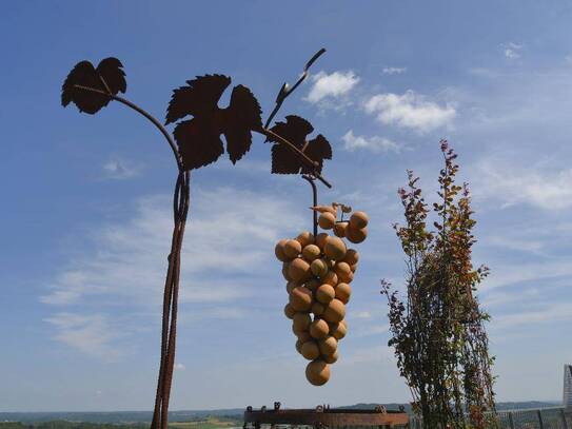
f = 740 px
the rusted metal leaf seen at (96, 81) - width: 0.28 meters
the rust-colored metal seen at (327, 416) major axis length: 0.68 meters
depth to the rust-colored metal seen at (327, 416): 3.03 meters
